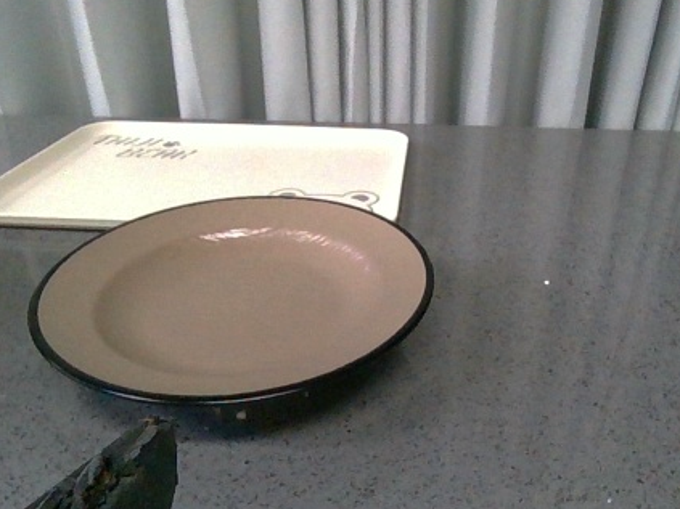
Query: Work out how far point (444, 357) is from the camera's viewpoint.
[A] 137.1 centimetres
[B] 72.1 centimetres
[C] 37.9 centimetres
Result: [C] 37.9 centimetres
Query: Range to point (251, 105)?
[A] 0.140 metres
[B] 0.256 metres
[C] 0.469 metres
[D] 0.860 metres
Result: [D] 0.860 metres
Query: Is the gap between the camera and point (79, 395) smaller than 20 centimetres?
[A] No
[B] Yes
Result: [A] No
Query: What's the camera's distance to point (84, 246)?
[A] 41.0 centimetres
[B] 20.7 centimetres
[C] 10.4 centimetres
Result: [A] 41.0 centimetres
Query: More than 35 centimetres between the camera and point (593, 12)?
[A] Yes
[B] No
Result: [A] Yes
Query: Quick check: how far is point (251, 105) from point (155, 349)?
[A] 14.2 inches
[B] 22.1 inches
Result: [B] 22.1 inches
